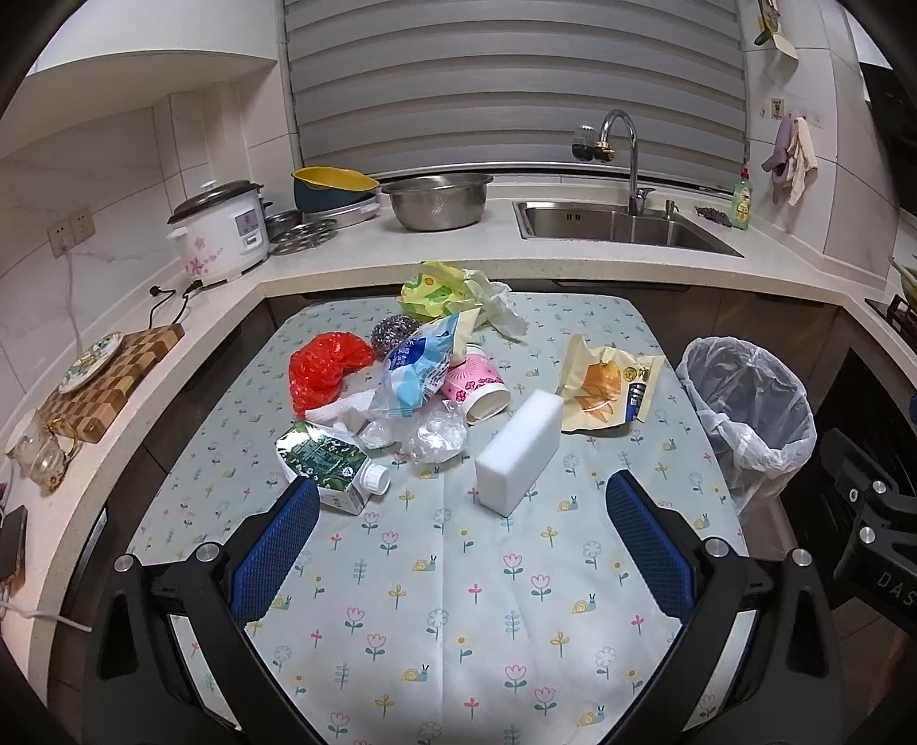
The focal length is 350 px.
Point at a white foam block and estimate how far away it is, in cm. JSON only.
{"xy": [518, 450], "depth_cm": 27.0}
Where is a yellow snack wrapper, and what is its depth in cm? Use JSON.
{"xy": [607, 384], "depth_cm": 35.6}
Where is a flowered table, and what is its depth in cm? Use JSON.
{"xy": [447, 618], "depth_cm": 22.5}
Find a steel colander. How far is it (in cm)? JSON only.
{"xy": [438, 200], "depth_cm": 72.1}
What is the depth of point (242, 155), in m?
0.94
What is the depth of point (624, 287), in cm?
61.9
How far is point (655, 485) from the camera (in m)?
0.29
